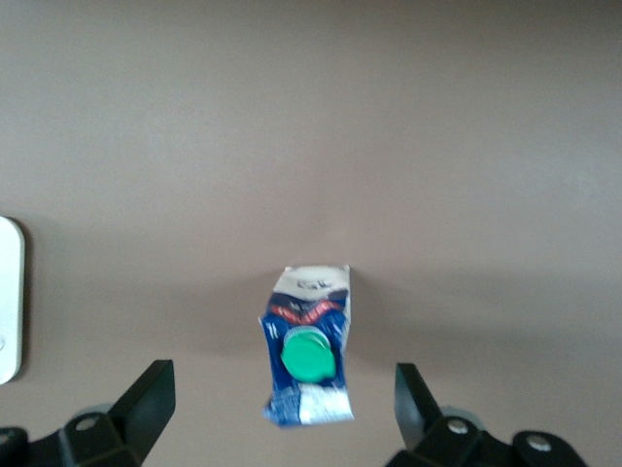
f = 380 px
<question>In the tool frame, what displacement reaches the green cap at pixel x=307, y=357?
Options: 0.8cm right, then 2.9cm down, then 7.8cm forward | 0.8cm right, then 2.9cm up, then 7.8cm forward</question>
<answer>0.8cm right, then 2.9cm down, then 7.8cm forward</answer>
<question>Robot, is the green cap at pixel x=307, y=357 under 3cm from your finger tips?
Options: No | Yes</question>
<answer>No</answer>
